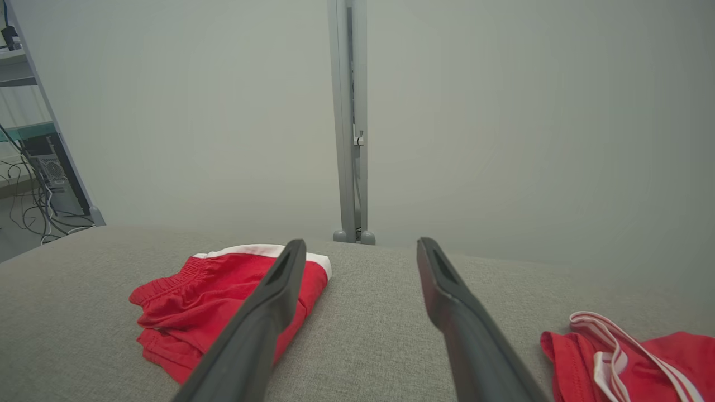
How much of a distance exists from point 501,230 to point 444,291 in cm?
63.0

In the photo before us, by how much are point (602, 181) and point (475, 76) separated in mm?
326

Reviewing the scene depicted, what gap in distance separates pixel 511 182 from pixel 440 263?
583mm

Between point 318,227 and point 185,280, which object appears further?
point 318,227

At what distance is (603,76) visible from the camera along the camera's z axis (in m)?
0.461

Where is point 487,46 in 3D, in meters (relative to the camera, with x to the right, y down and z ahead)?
(0.236, -0.323, 0.496)

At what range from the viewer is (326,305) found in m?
0.298

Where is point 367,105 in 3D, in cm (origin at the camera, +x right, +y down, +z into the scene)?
(2.0, -25.9, 60.4)

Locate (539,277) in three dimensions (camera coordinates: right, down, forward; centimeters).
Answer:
(23.6, 7.0, 35.4)

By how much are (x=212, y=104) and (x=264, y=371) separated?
781mm

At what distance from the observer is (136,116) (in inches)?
29.79

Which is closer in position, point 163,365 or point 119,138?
point 163,365

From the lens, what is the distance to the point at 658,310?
29.4 cm

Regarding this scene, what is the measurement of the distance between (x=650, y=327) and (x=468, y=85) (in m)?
0.466

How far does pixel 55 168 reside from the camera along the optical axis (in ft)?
3.890

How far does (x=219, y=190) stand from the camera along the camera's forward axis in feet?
2.605

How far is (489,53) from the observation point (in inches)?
19.64

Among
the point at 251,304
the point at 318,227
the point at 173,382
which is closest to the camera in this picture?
the point at 251,304

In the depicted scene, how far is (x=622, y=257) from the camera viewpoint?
57.6cm

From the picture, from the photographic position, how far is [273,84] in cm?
62.5

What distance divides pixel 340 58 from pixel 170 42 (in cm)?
42.8

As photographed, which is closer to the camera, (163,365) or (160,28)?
(163,365)

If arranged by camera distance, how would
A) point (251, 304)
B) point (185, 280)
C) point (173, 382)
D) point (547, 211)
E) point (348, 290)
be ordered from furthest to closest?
point (547, 211) > point (348, 290) > point (185, 280) > point (173, 382) > point (251, 304)
